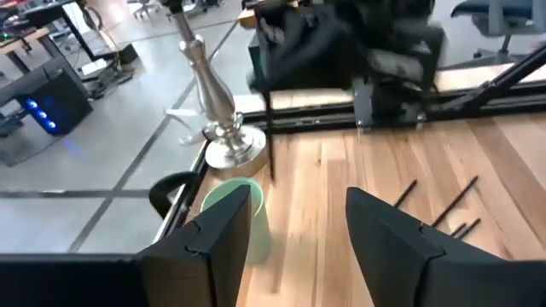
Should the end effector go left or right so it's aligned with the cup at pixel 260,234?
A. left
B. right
A
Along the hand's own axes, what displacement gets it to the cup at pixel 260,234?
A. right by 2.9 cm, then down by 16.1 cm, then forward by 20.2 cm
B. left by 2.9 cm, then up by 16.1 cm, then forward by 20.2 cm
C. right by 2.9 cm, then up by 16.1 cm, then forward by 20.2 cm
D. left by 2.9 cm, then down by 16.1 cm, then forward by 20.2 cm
D
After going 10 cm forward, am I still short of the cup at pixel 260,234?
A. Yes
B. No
A
